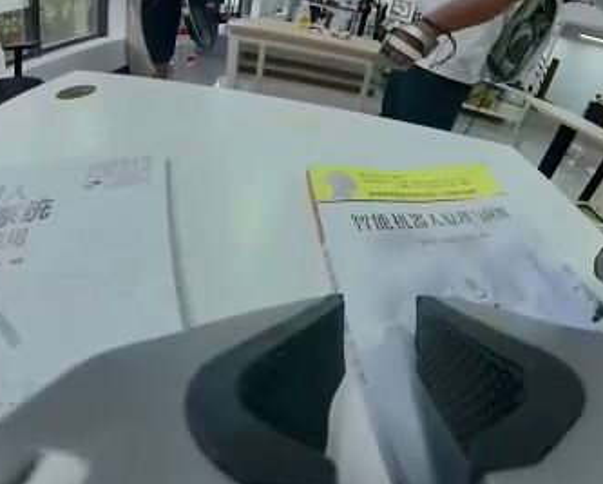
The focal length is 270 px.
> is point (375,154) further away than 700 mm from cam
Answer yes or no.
No.
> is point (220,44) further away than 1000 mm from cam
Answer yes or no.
Yes.
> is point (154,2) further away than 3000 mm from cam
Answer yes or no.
No.
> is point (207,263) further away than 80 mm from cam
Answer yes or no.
Yes.
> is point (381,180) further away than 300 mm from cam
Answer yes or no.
No.
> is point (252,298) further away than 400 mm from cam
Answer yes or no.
No.
